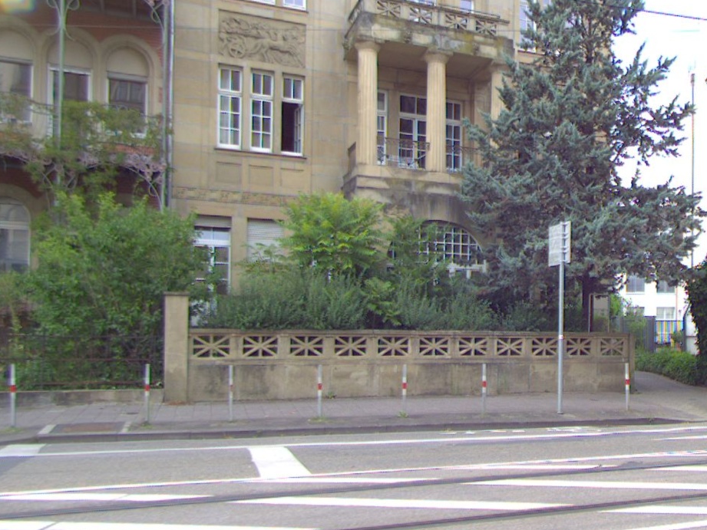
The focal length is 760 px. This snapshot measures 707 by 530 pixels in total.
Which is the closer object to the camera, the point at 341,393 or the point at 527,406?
the point at 527,406

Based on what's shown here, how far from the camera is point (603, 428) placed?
11.0 m

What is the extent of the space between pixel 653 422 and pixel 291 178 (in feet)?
43.2

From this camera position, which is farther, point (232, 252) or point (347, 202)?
point (232, 252)

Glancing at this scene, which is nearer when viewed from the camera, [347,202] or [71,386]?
[71,386]

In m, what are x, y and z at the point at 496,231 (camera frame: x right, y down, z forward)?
(3.57, -0.82, 18.66)

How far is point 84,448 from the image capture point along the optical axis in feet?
32.7

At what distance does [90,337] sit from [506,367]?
8556 millimetres

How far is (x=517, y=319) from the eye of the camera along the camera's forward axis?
57.4 feet

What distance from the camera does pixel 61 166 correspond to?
18802 millimetres

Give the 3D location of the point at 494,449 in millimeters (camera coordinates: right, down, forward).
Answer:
(1730, 2172, 9026)

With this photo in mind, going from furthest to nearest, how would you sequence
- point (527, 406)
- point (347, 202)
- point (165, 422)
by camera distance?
1. point (347, 202)
2. point (527, 406)
3. point (165, 422)

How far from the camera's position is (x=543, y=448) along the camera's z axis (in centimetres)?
885

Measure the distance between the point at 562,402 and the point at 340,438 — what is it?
5744 millimetres

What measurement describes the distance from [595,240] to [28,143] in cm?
1284

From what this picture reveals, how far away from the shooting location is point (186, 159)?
2149 cm

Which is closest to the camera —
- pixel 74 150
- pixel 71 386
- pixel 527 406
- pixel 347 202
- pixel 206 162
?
pixel 527 406

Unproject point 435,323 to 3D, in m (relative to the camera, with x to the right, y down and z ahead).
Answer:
(1.88, 1.27, 17.12)

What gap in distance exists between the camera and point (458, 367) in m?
16.7

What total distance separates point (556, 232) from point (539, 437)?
5.04m

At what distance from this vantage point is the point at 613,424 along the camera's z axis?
1171cm

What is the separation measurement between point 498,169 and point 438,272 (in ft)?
10.5

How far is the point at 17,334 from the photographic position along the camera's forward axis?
56.2ft
